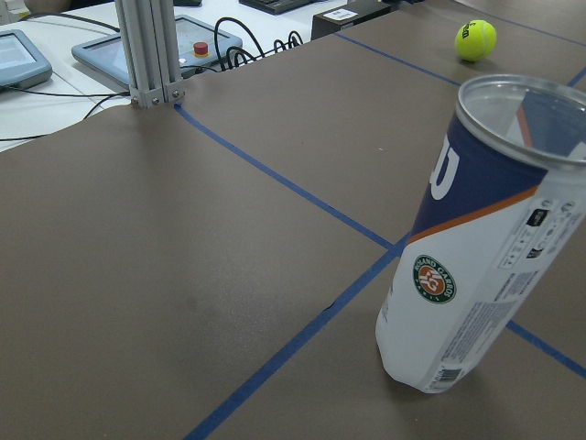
Could you tell me the width of the yellow-green tennis ball?
[a] 5 inches [b] 11 inches [c] 3 inches
[c]
How far is the yellow-green tennis ball from me, looking through this camera?
[a] 42 inches [b] 29 inches
[b]
